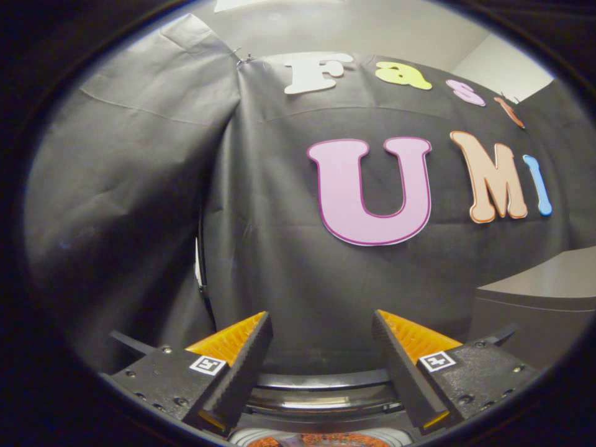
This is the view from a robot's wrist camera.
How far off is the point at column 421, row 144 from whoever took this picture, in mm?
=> 331
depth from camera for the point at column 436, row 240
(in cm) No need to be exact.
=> 29
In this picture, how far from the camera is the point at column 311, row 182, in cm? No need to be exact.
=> 36
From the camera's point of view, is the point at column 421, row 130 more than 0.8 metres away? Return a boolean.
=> False
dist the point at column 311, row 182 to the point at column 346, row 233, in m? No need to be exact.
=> 0.12
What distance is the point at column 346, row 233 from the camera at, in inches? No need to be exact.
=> 13
